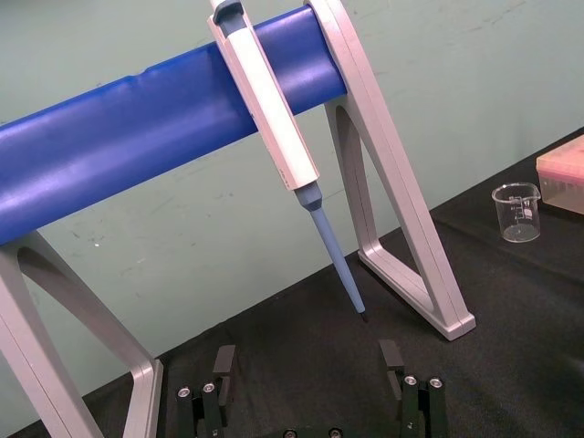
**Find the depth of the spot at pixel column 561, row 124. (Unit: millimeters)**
Roughly 840 millimeters.

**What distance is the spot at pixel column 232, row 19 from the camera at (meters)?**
Roughly 0.215 meters.

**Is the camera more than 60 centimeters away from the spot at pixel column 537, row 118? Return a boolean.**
True

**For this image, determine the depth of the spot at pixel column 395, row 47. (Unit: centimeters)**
Roughly 66.2 centimeters.

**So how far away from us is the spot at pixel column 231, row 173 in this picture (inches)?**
Roughly 25.4 inches.

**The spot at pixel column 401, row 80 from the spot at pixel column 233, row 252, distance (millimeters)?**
Roughly 456 millimeters.

